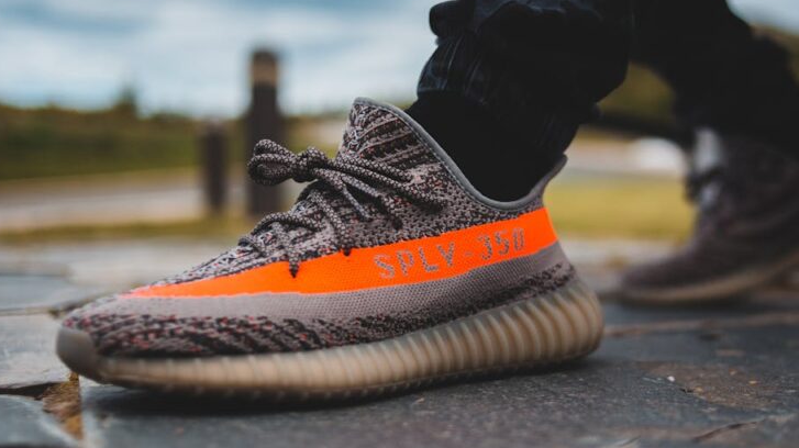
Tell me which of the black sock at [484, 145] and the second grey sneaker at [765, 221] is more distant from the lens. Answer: the second grey sneaker
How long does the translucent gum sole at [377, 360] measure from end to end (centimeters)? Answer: 27.9cm
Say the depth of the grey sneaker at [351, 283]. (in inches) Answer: 23.8in
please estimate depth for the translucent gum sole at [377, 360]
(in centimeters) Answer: 58.7cm
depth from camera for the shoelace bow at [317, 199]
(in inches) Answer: 24.6in
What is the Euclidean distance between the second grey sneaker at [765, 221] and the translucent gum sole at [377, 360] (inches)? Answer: 20.1in
